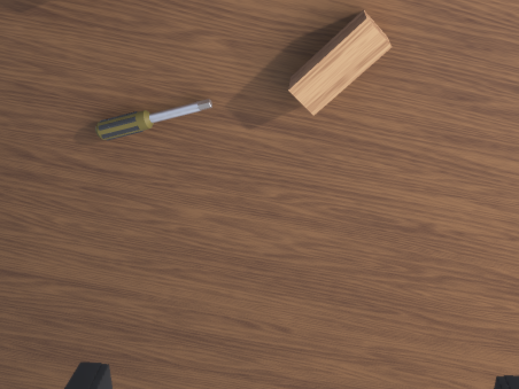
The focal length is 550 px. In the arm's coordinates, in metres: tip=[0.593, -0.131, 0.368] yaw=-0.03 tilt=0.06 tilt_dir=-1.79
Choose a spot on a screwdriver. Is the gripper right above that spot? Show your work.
Screwdriver: at (144, 119)
Where the gripper would land: (314, 80)
Offset right in the picture ≈ -0.137 m
Offset up in the picture ≈ -0.042 m
Picture right, in the arm's axes = (cos(yaw), sin(yaw)) = (cos(-0.03), sin(-0.03)) = (1.000, -0.030)
Picture up, in the arm's axes = (-sin(yaw), cos(yaw)) = (0.030, 1.000)
Move = offset right × picture right + offset up × picture up = -0.137 × (1.000, -0.030) + (-0.042) × (0.030, 1.000) = (-0.138, -0.038) m
New position = tip + move = (0.593, -0.131) + (-0.138, -0.038) = (0.455, -0.169) m
Distance to move = √((-0.138)² + (-0.038)²) = 0.143 m
Lined up (within 0.02 m)? 0.143 ≥ 0.02, so no
